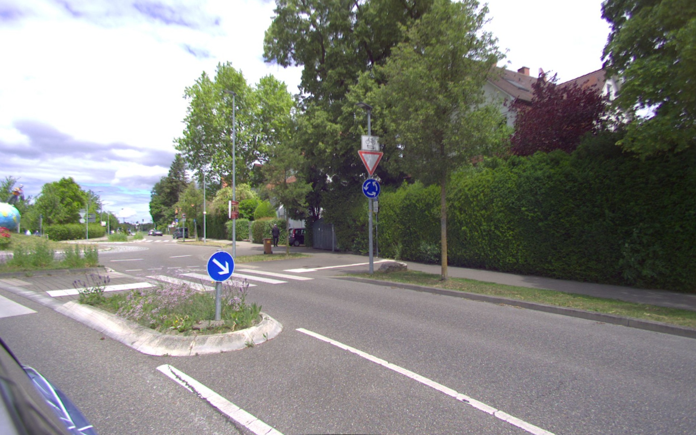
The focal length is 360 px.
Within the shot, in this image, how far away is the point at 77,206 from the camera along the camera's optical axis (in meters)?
55.3

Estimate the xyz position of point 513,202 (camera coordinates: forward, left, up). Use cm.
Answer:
(1177, -557, 43)

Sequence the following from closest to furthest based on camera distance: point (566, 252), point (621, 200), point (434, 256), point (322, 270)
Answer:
point (621, 200) → point (566, 252) → point (322, 270) → point (434, 256)

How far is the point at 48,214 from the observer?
4642cm

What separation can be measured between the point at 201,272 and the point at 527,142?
12498 mm

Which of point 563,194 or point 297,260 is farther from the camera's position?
point 297,260

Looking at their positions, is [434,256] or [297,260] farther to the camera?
[297,260]

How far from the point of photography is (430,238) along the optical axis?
49.5 feet

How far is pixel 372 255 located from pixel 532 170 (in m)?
9.45

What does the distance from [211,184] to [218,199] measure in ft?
20.4

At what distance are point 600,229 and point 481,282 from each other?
131 inches

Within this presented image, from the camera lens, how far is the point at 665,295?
26.0ft

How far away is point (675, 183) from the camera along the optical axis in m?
8.38

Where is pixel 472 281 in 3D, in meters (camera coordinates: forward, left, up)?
(10.26, -3.68, -1.81)

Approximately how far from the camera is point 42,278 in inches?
420

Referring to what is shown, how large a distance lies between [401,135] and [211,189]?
43981 mm

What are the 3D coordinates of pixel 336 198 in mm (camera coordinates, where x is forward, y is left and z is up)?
(21085, 333, 988)

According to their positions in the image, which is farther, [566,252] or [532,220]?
[532,220]

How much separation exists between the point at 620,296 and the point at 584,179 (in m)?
3.36

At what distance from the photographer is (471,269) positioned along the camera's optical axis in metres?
13.1

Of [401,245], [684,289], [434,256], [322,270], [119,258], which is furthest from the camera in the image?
[119,258]

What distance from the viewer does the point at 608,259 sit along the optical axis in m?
9.48

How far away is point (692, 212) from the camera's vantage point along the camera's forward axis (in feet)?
26.6
